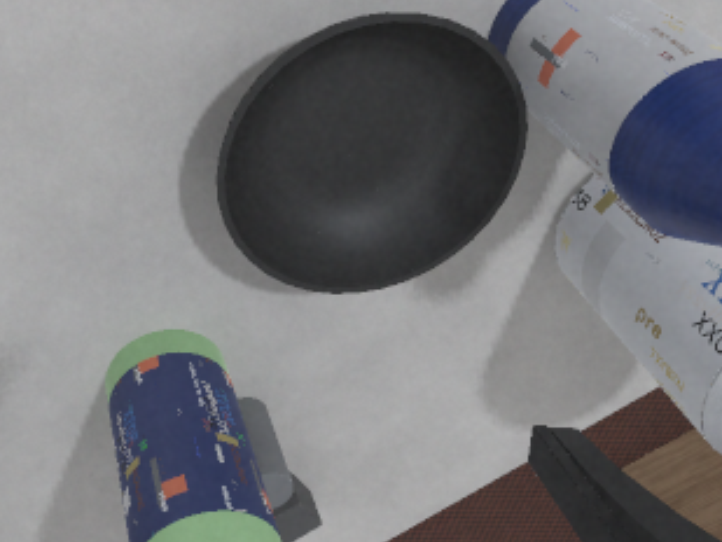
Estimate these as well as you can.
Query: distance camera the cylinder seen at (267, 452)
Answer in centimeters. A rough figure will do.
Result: 42 cm
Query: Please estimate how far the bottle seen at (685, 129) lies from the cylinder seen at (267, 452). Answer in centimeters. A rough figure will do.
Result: 21 cm
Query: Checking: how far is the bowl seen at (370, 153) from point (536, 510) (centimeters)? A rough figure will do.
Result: 183 cm
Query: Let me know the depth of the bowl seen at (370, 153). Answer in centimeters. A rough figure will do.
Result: 38 cm
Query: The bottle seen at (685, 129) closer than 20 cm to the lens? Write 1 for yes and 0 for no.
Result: 0
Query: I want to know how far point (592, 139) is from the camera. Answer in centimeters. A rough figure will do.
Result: 32 cm
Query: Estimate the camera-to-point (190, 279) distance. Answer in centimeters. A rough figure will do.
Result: 39 cm
